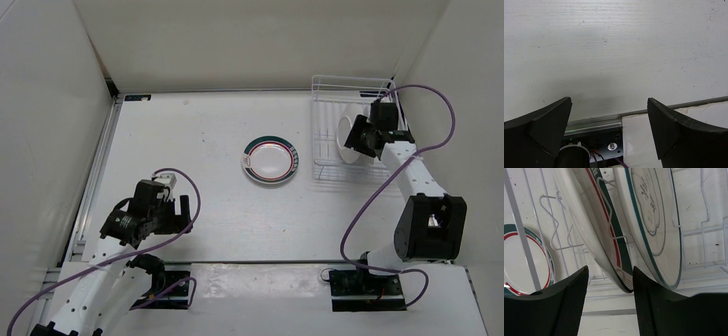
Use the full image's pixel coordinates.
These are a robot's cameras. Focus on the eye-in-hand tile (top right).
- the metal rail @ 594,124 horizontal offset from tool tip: 3.0 centimetres to the left
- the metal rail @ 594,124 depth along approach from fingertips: 2.6 centimetres
